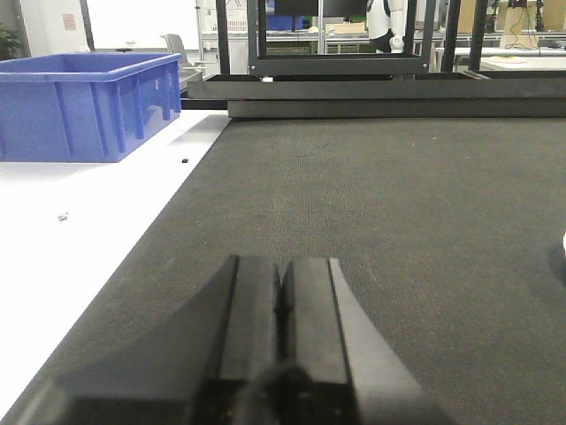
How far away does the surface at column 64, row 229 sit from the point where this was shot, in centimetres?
Roughly 55.6 centimetres.
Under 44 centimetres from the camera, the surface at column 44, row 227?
No.
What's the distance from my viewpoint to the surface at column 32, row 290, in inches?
The depth is 16.6 inches.
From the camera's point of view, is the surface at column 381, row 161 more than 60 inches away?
No.
